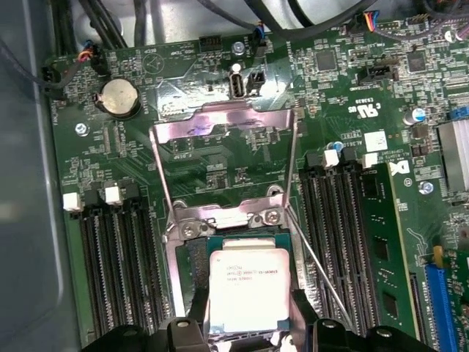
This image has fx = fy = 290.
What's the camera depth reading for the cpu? Around 15.3 centimetres.
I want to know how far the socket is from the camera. Around 15.9 centimetres.
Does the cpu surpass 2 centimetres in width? Yes.
